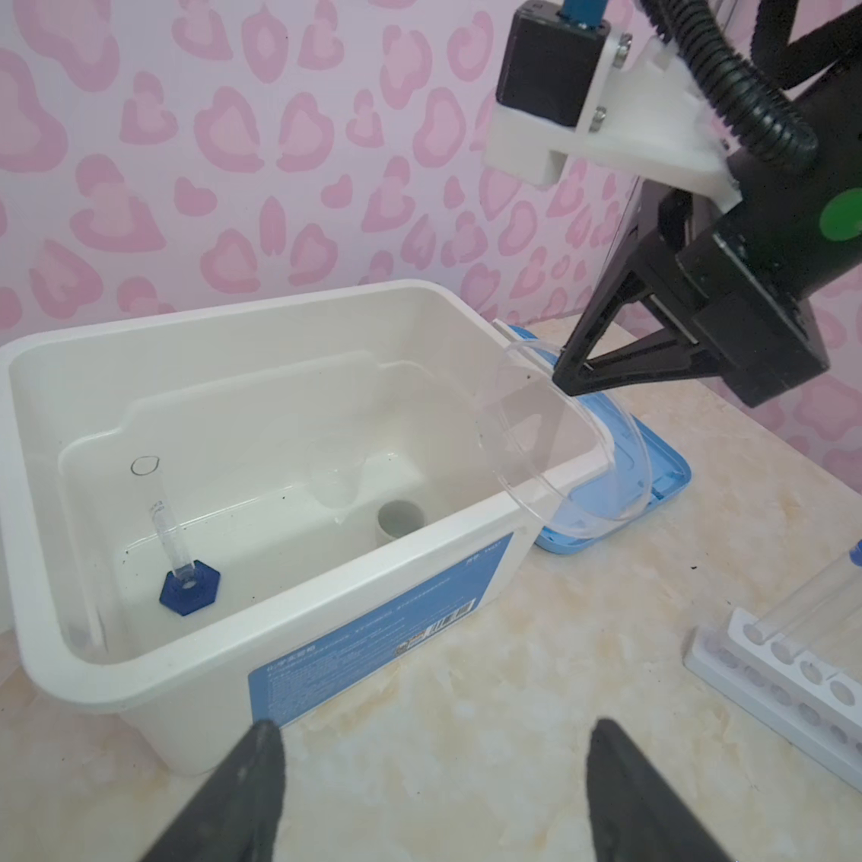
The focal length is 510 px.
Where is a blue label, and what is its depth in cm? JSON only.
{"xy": [305, 676], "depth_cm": 29.2}
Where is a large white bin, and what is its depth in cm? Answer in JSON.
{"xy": [214, 391], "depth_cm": 38.2}
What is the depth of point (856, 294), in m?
0.650
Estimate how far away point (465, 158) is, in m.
0.603
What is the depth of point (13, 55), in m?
0.350
